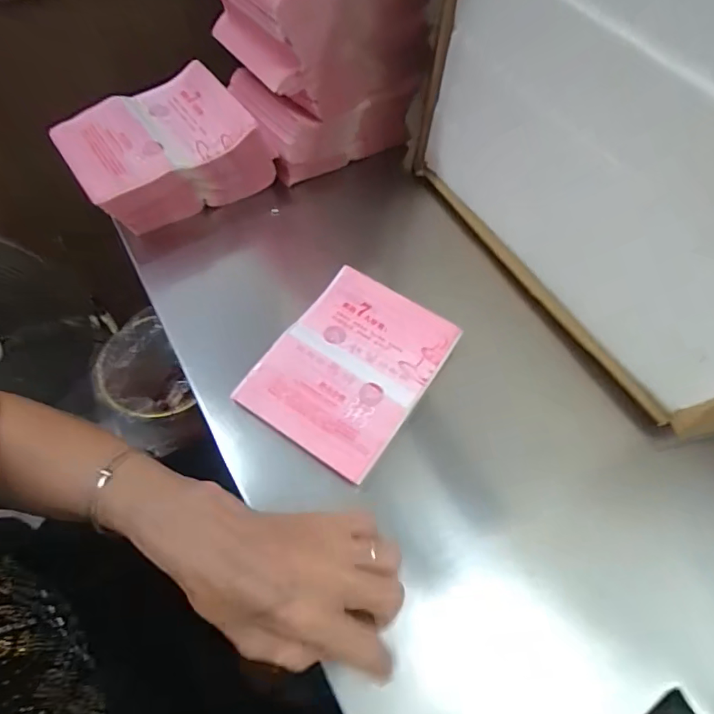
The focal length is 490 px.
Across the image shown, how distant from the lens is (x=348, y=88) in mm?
467

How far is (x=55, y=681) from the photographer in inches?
11.20

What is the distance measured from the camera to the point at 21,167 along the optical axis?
80.9 centimetres

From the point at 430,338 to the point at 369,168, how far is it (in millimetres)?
252

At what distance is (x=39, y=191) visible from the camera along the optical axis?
0.836 m

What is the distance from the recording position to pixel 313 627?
0.259 meters

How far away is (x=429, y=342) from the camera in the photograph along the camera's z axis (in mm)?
421

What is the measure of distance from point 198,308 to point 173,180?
33.9 centimetres

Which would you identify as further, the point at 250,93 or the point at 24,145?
the point at 24,145

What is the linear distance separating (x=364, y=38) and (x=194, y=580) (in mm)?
448

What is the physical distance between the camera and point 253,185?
49.3 centimetres

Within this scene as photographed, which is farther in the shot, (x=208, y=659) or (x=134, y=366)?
(x=134, y=366)

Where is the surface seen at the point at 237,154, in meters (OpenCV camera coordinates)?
(-0.111, -0.189, 0.453)

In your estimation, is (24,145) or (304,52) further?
(24,145)

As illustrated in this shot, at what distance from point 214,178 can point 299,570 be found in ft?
1.169

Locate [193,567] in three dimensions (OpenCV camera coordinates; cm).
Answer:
(-9.1, 11.7, 27.0)

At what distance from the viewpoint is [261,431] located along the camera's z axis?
0.893m

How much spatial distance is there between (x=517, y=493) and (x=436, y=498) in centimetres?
12.8

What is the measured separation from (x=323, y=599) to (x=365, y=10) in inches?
17.72

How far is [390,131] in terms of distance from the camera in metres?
0.550

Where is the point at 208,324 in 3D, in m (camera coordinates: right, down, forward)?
(-0.238, -0.052, 0.780)

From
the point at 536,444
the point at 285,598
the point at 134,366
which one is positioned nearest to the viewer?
the point at 285,598

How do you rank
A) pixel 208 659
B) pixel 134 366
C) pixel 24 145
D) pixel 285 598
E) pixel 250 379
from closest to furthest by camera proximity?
pixel 285 598 < pixel 250 379 < pixel 208 659 < pixel 24 145 < pixel 134 366
